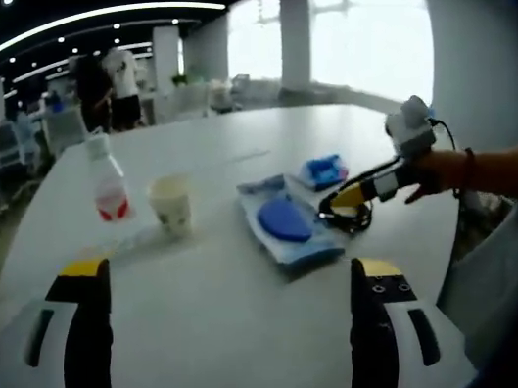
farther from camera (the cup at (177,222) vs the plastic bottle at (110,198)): the cup
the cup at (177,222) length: 92 mm
